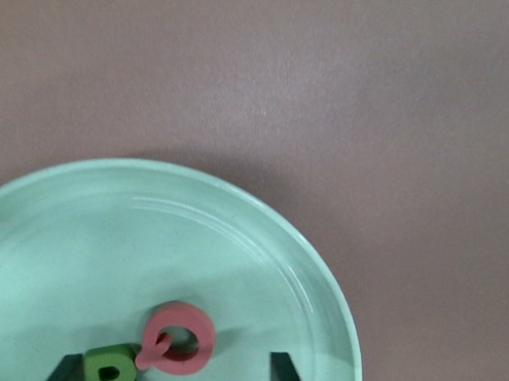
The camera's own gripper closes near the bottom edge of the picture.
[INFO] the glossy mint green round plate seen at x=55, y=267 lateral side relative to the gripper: left
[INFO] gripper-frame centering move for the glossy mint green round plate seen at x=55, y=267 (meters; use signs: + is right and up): -0.054, 0.039
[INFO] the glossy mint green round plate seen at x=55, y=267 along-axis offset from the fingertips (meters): 0.015
